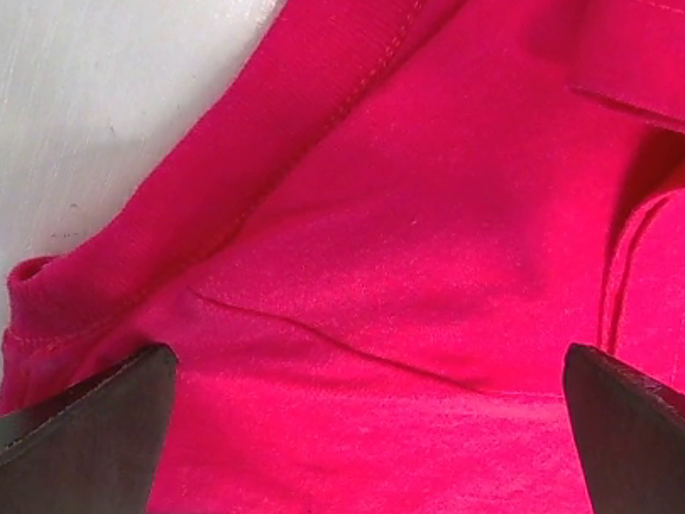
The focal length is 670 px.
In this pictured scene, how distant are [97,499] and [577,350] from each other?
97 mm

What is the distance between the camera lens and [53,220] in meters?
0.14

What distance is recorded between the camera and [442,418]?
0.585 ft

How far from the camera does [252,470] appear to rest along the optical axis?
18.6cm

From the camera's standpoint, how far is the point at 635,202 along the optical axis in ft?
0.50

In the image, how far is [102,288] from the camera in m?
0.15

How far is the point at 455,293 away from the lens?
15.6cm

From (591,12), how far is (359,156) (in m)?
0.05

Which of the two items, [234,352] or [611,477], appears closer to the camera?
[611,477]

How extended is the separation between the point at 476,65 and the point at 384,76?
19 millimetres

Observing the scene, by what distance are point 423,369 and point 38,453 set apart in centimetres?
9.7

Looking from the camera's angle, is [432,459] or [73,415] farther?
[432,459]

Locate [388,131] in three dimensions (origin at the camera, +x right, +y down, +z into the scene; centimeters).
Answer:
(0.9, -2.6, 13.7)

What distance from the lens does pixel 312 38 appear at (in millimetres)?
127

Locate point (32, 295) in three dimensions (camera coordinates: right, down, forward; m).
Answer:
(-0.066, 0.008, 0.145)

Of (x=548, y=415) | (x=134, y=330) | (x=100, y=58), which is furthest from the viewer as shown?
(x=548, y=415)

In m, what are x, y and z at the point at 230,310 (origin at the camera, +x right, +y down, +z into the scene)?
(-0.025, 0.012, 0.149)

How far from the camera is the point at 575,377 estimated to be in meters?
0.14

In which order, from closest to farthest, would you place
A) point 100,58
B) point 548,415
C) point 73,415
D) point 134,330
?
point 73,415 → point 100,58 → point 134,330 → point 548,415

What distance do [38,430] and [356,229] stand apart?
7.4 centimetres

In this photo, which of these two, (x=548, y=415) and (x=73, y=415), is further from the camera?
(x=548, y=415)

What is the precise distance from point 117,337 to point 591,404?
10.2cm

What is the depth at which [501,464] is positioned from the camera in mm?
199
